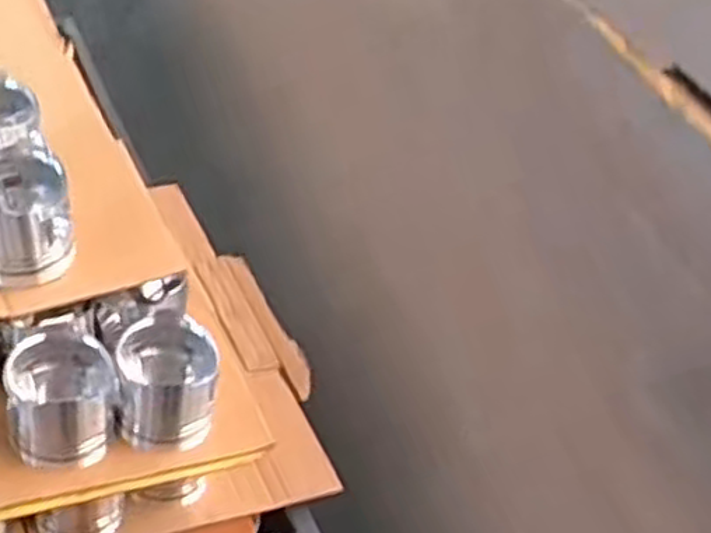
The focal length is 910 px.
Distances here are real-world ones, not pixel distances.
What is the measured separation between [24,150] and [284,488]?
0.402 meters

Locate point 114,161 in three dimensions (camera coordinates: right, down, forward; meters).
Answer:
(-0.267, -0.116, 0.991)

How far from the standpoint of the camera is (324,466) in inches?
35.34

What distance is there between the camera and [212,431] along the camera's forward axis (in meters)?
0.791

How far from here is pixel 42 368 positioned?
739 millimetres

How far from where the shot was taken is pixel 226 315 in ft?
3.441

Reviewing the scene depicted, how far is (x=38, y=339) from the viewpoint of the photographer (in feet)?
2.314

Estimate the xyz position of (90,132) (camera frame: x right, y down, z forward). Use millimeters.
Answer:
(-289, -146, 977)

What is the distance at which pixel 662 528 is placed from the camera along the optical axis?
1738mm

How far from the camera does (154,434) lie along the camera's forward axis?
75.9cm

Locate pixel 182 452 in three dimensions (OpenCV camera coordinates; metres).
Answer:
(-0.153, 0.165, 0.780)

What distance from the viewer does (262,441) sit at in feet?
2.615

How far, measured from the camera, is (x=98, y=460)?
0.753 m
